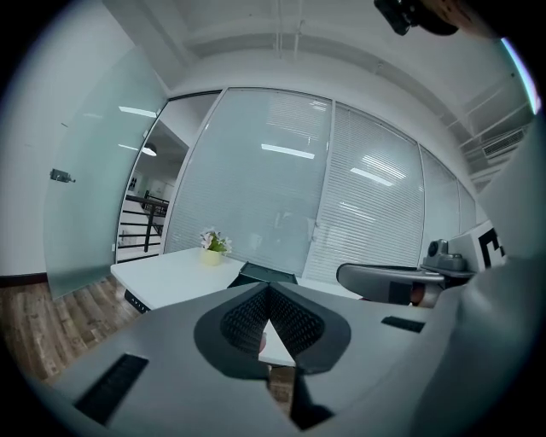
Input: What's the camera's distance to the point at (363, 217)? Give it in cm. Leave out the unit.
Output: 86.0
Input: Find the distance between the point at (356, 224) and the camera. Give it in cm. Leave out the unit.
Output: 85.9
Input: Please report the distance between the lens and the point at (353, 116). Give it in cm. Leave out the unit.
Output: 94.5
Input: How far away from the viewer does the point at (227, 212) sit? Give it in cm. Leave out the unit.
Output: 91.1
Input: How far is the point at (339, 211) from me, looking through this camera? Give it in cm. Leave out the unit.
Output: 87.1
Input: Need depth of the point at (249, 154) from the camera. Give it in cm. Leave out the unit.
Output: 94.0
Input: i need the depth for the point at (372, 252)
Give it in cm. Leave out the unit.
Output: 83.4
